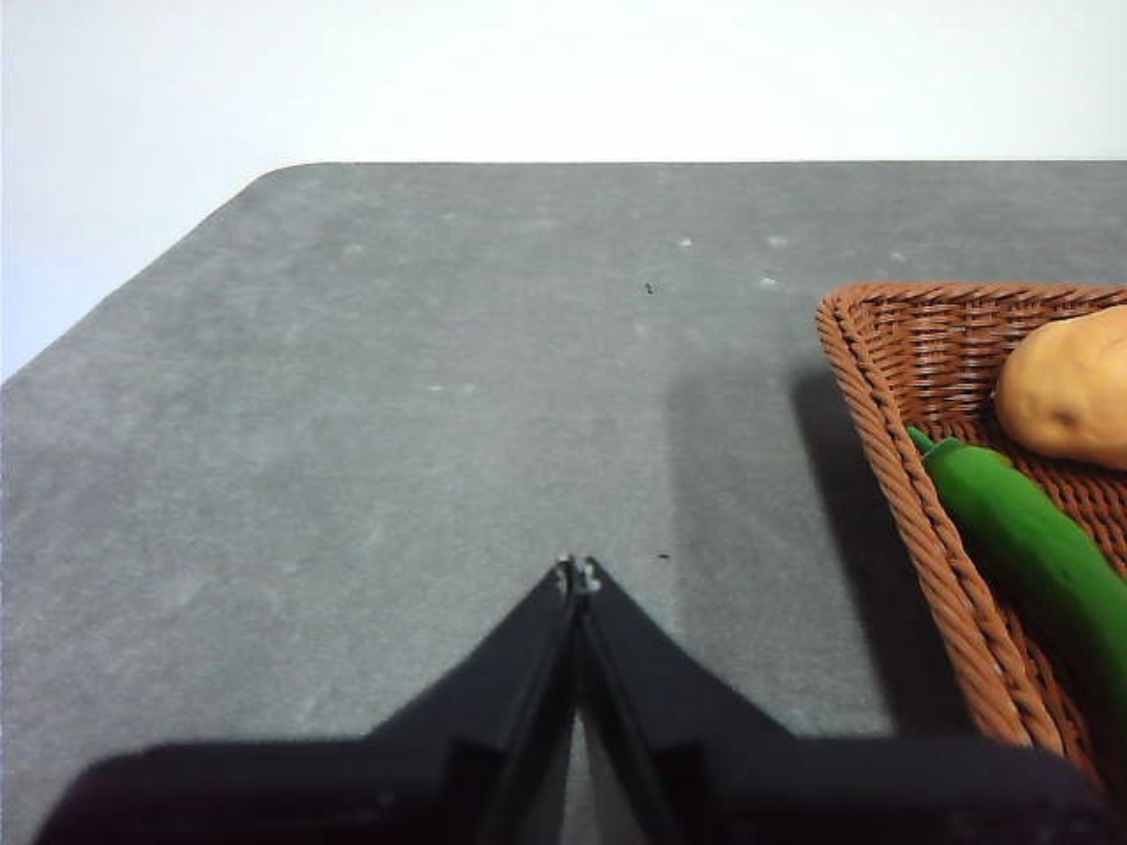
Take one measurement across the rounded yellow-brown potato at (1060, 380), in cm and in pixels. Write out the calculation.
Actual size ≈ 5.5 cm
Edge pixels: (1060, 321), (1060, 458)
Size in pixels = 458 − 321 = 137 px
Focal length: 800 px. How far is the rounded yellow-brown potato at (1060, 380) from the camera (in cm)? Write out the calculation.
Depth = focal length × actual size / size in pixels = 800 × 5.5 / 137 = 32.1 cm
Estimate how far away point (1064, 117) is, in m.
0.706
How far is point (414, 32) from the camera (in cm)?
67.0
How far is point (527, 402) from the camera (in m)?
0.396
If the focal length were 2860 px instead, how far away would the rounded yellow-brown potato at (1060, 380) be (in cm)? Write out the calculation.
Depth = focal length × actual size / size in pixels = 2860 × 5.5 / 137 = 114.8 cm
